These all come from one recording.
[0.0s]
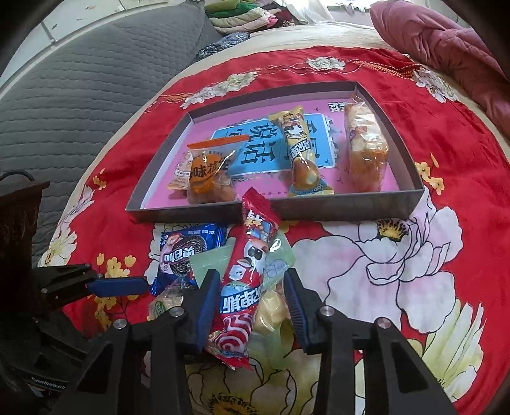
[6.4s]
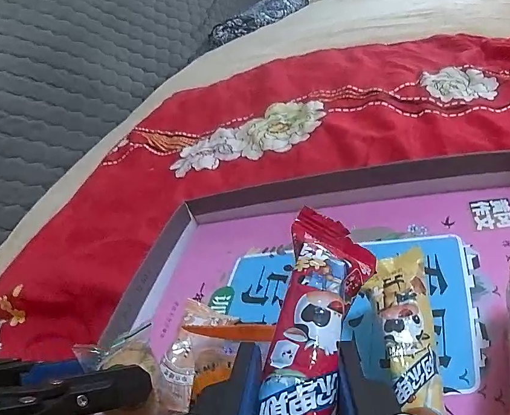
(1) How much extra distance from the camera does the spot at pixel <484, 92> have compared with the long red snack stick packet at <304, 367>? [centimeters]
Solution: 24.7
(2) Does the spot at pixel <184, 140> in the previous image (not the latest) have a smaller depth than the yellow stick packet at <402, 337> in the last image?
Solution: No
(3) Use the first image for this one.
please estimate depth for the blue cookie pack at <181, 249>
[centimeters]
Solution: 16.4
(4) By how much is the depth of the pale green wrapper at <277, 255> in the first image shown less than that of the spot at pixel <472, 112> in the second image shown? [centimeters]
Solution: 18.3
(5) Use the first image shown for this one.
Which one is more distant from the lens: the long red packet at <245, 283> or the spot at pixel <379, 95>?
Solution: spot at pixel <379, 95>
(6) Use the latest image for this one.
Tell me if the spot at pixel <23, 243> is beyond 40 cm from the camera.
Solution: Yes
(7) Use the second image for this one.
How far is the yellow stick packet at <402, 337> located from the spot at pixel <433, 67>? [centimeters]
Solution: 41.6
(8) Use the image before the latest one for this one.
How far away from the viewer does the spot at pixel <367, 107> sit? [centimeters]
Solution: 13.8
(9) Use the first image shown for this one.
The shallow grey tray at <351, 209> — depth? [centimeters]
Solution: 13.5
